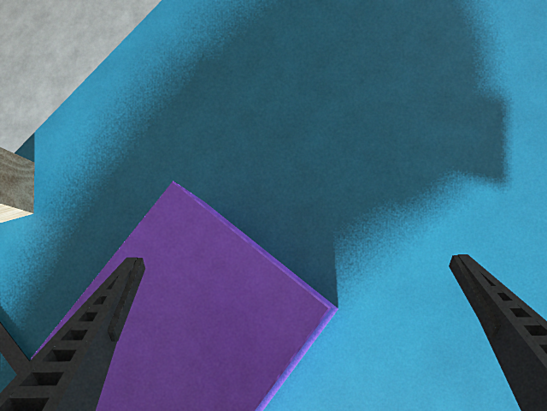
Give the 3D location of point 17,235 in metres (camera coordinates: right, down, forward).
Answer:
(-0.167, 0.020, 0.251)

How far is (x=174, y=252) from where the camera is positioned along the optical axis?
0.177 meters

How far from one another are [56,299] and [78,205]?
0.058 metres

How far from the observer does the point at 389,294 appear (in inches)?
7.40

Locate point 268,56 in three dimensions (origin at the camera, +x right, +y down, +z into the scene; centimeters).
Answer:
(-0.3, -9.3, 24.1)

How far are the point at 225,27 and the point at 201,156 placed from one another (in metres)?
0.092

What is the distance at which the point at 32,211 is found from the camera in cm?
25.2

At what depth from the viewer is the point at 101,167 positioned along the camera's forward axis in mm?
249

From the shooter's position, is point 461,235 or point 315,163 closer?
point 461,235

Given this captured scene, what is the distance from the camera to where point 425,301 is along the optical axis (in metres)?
0.183

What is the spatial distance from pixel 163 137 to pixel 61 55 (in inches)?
48.50

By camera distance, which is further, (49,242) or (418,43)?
(49,242)

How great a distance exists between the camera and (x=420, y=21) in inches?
8.77

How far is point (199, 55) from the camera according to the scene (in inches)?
10.02

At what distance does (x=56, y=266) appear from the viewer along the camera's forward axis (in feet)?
0.779

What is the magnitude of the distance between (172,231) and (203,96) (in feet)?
0.343

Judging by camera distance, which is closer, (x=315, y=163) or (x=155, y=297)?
(x=155, y=297)

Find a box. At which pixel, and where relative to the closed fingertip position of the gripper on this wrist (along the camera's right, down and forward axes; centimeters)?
[204, 315], offset (-3.8, 2.7, 2.8)
